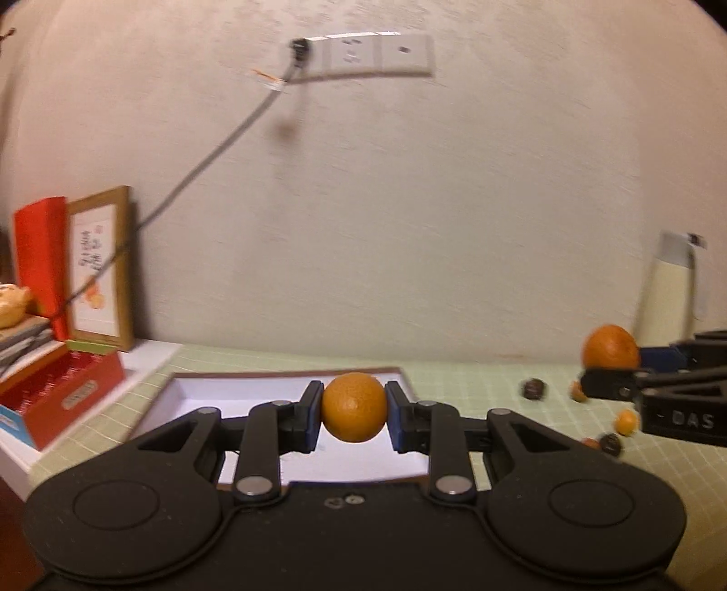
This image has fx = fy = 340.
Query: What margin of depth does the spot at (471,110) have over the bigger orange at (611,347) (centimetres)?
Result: 30.2
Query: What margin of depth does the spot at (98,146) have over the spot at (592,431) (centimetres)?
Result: 21.7
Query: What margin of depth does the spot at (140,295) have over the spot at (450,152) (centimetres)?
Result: 16.3
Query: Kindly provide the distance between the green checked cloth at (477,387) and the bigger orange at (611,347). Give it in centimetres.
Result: 34.0
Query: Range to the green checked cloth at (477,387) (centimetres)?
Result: 48.6
